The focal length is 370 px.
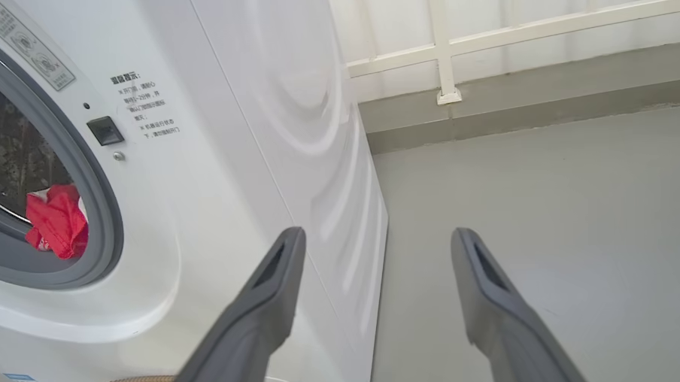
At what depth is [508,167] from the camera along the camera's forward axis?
91.0cm

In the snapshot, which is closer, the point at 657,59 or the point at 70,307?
the point at 70,307

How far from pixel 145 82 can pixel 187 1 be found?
65 mm

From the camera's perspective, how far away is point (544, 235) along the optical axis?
0.69 meters

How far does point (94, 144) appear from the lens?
1.046ft

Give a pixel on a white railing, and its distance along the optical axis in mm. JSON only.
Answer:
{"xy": [441, 44], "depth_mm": 1086}

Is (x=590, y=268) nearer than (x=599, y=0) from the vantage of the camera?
Yes

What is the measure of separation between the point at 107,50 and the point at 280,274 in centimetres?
23.4

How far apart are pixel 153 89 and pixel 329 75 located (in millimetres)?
349

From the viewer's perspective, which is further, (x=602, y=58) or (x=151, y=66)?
(x=602, y=58)

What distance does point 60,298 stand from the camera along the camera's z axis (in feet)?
1.54

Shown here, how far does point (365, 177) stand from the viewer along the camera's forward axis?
2.307 ft

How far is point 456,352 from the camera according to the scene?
0.55 meters

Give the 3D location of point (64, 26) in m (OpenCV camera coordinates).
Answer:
(-0.173, -0.103, 0.243)

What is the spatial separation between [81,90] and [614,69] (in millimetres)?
1262

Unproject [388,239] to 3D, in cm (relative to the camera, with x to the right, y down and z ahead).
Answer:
(10.7, 10.9, 81.8)

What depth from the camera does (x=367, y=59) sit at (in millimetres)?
1216

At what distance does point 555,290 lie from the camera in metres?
0.58
